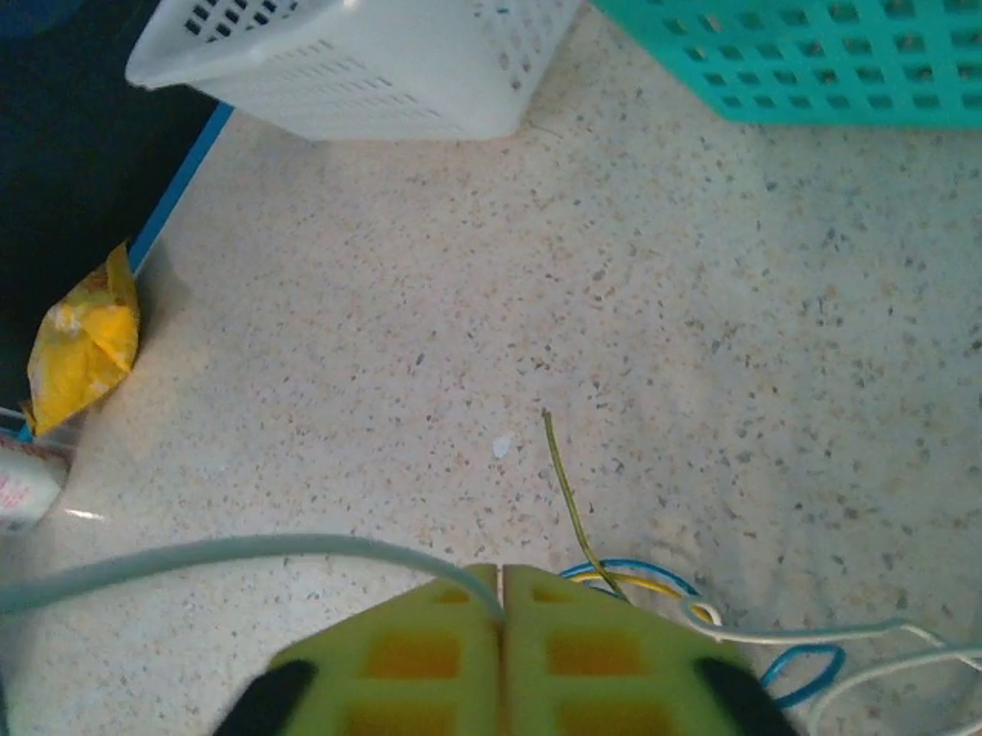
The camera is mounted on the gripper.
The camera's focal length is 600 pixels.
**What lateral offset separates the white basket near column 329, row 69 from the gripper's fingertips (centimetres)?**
About 6.8 centimetres to the left.

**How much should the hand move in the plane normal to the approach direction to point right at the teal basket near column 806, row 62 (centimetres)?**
The in-plane displacement from the gripper axis to the teal basket near column 806, row 62 amounts to 7.8 centimetres to the right and 7.7 centimetres up.

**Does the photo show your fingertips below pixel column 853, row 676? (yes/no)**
No.

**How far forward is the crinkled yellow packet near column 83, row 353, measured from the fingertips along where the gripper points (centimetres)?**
I'd say 30.7 centimetres.

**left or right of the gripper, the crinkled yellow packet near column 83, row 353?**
left

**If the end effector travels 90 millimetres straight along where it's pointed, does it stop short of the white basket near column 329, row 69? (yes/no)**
Yes

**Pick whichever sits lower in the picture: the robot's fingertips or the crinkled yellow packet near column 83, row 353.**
In the picture, the robot's fingertips appear lower than the crinkled yellow packet near column 83, row 353.

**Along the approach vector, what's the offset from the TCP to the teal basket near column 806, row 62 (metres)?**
Roughly 0.104 metres.

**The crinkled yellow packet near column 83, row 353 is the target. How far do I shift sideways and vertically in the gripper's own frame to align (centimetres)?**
Go 28.7 centimetres to the left and 9.7 centimetres down.

